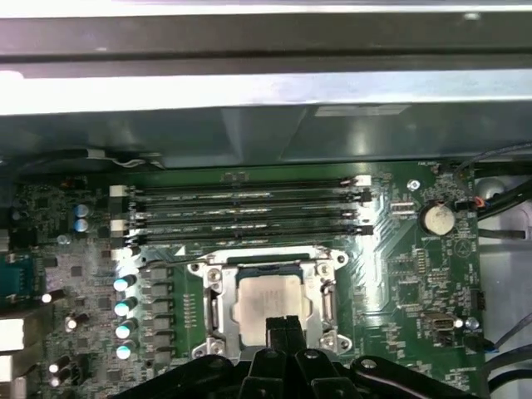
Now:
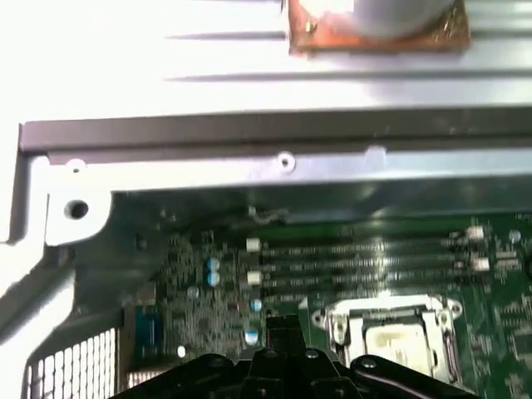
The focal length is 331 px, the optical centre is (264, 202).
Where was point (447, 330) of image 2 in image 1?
[327, 280]
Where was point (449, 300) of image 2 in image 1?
[333, 250]
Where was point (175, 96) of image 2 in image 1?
hidden
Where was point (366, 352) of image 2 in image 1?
[240, 301]
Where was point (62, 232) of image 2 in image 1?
out of view
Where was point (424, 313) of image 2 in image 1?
[303, 264]
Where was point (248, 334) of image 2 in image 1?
[117, 281]
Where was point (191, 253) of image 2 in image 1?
[63, 199]
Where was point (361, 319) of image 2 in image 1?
[236, 268]
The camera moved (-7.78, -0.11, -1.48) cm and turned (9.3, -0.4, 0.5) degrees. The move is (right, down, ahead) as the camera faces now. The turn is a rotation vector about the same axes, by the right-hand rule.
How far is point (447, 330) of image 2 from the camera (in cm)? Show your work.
In image 1: (327, 280)
Lens distortion: small
With the camera's turn undone = (327, 280) rotated by (-9.3, 0.4, -0.5) degrees = (334, 339)
Shift in x = 334 - 447 = -113 px
Pixels from centre = 334 - 264 = 70 px
Depth = (focal length × move right - pixels from centre × move ahead) / shift = (331 × (-7.78) - 70 × (-1.48)) / (-113) = (-2575.18 - (-103.6)) / (-113) = -2471.58 / (-113) = 21.9 cm
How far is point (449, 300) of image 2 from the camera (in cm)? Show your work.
In image 1: (333, 250)
Lens distortion: small
With the camera's turn undone = (333, 250) rotated by (-9.3, 0.4, -0.5) degrees = (339, 306)
Shift in x = 339 - 449 = -110 px
Pixels from centre = 339 - 264 = 75 px
Depth = (focal length × move right - pixels from centre × move ahead) / shift = (331 × (-7.78) - 75 × (-1.48)) / (-110) = (-2575.18 - (-111)) / (-110) = -2464.18 / (-110) = 22.4 cm
